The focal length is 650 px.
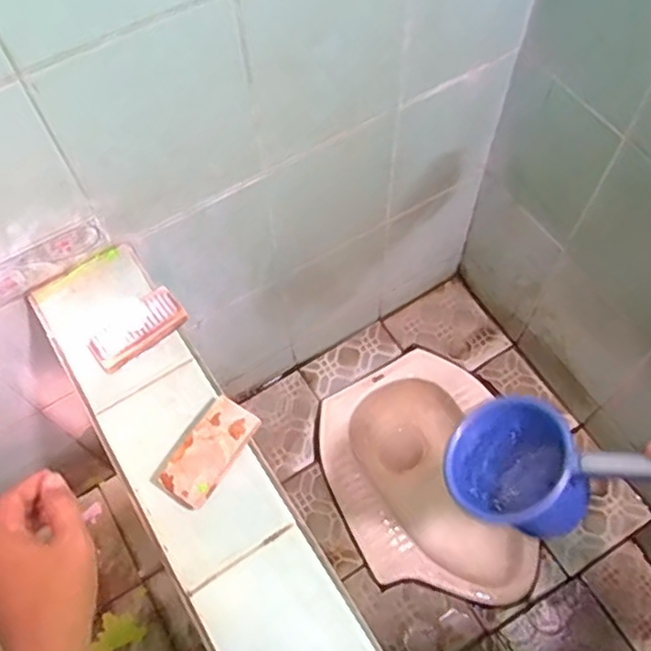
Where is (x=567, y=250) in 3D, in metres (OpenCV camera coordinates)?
(0.390, -0.120, 1.048)

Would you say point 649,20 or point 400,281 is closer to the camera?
point 649,20

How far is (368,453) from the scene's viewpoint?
1374 millimetres

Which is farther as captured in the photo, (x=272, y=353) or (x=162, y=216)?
(x=272, y=353)

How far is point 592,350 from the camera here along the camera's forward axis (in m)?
1.120

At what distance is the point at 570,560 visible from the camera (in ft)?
3.896

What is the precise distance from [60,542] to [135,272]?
0.366 m

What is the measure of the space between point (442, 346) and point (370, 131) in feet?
1.976

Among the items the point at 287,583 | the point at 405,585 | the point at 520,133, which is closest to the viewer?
the point at 287,583

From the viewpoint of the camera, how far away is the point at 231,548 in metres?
0.599

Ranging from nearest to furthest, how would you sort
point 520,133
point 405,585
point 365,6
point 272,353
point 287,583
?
1. point 287,583
2. point 365,6
3. point 520,133
4. point 405,585
5. point 272,353

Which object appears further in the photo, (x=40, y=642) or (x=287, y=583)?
(x=287, y=583)

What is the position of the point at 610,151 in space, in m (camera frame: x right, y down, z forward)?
(0.381, -0.233, 0.870)

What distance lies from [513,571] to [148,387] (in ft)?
2.890

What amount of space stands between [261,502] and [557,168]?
677mm

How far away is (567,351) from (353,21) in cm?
74.7

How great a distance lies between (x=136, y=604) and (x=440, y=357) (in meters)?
0.759

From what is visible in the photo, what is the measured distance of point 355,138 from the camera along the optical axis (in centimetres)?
89.0

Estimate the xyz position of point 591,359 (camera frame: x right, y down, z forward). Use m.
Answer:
(0.467, 0.060, 1.143)

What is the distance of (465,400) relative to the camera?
4.296 feet

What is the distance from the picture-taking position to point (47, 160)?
2.046 ft

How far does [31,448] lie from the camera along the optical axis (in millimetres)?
1035

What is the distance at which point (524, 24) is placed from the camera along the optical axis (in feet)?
2.956
